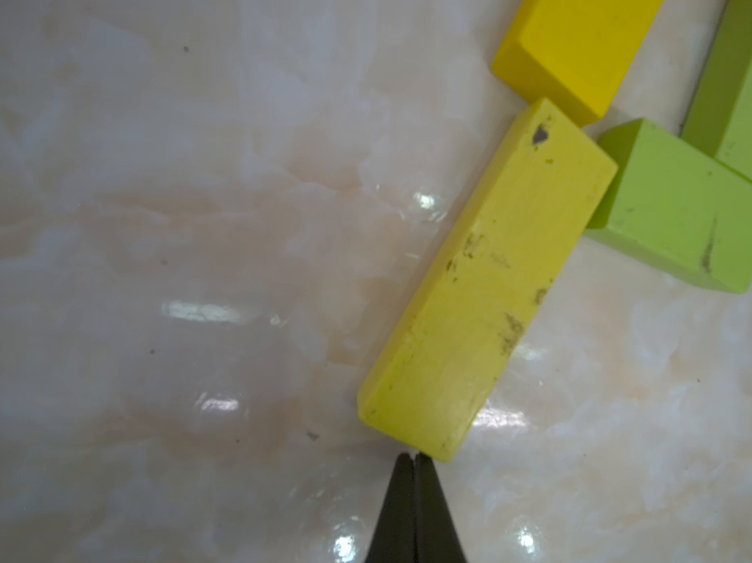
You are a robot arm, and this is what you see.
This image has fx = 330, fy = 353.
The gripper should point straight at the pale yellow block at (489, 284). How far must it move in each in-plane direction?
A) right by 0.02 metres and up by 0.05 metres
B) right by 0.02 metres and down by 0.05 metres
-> A) right by 0.02 metres and up by 0.05 metres
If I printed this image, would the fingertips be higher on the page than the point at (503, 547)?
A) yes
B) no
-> A) yes
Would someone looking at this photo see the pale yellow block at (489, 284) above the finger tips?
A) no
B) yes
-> B) yes
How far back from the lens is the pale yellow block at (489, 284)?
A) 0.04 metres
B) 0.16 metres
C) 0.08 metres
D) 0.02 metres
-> C) 0.08 metres
